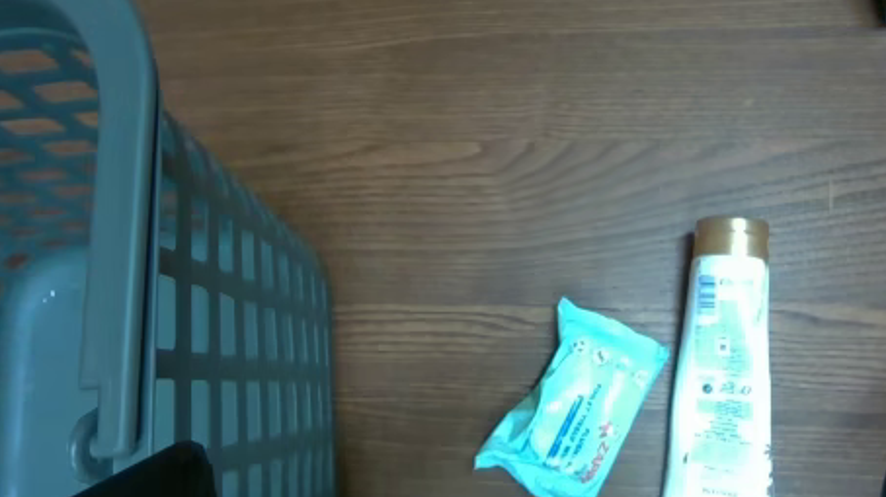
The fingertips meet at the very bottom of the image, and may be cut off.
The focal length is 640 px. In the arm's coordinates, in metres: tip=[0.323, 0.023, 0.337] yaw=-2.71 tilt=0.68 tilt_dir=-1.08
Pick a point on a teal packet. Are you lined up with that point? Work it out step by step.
Teal packet: at (555, 441)
Spot straight below the gripper: (557, 419)
Gap right in the picture: about -0.002 m
Gap up in the picture: about -0.013 m
Picture right, in the arm's axes = (cos(yaw), sin(yaw)) = (cos(-2.71), sin(-2.71)) = (-0.908, -0.418)
Picture up, in the arm's axes = (-sin(yaw), cos(yaw)) = (0.418, -0.908)
Move = gap right * picture right + gap up * picture up = -0.002 * (-0.908, -0.418) + (-0.013) * (0.418, -0.908) = (-0.004, 0.013) m
Goal = tip + move = (0.323, 0.023) + (-0.004, 0.013) = (0.319, 0.036) m
Distance to move = sqrt((-0.004)^2 + 0.013^2) = 0.014 m
Lined up (within 0.02 m)? 0.014 < 0.02, so yes
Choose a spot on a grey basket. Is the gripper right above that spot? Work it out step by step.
Grey basket: at (120, 303)
Spot straight below the gripper: (557, 419)
Gap right in the picture: about -0.116 m
Gap up in the picture: about 0.036 m
Picture right, in the arm's axes = (cos(yaw), sin(yaw)) = (cos(-2.71), sin(-2.71)) = (-0.908, -0.418)
Picture up, in the arm's axes = (-sin(yaw), cos(yaw)) = (0.418, -0.908)
Move = gap right * picture right + gap up * picture up = -0.116 * (-0.908, -0.418) + 0.036 * (0.418, -0.908) = (0.120, 0.016) m
Goal = tip + move = (0.323, 0.023) + (0.120, 0.016) = (0.443, 0.039) m
Distance to move = sqrt(0.120^2 + 0.016^2) = 0.121 m
Lined up (within 0.02 m)? 0.121 >= 0.02, so no
